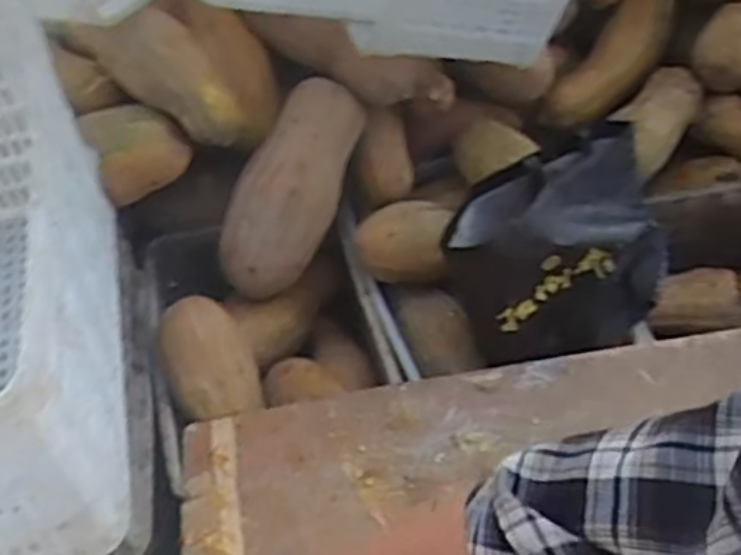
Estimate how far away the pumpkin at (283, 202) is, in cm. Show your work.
Edge pixels: (342, 85), (239, 293)
Real size ≈ 36.9 cm
Apparent size = √((342 − 239)² + (293 − 85)²) = 232 px
Focal length ≈ 820 px
Distance from the camera = focal length × real size / apparent size = 820 × 36.9 / 232 = 130.4 cm
